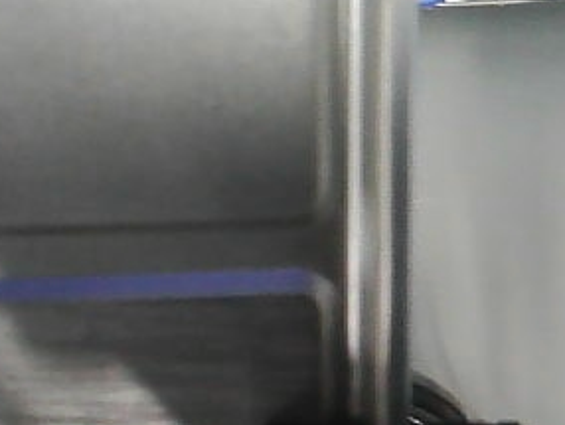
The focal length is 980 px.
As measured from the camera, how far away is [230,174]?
0.118 m

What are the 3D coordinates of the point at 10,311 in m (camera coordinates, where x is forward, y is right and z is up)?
(0.124, -0.033, -0.012)

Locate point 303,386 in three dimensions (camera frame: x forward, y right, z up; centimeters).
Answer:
(12.4, 0.3, -2.2)

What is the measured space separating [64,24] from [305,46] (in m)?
0.030

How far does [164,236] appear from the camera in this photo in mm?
120

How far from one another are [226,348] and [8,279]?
0.027 meters

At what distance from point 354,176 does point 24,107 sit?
4.0 cm

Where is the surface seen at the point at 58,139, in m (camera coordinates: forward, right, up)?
(0.118, -0.026, 0.009)

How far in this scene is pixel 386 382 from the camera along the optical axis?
0.120 meters

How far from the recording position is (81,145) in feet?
0.387

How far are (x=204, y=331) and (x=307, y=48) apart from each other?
37 mm

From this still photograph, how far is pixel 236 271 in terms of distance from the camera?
0.123 meters

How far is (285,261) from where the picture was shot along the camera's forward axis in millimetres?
121

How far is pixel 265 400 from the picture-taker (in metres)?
0.124

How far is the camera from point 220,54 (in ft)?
0.376

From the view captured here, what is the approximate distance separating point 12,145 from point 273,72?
0.032 metres

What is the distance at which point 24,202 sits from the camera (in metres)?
0.120
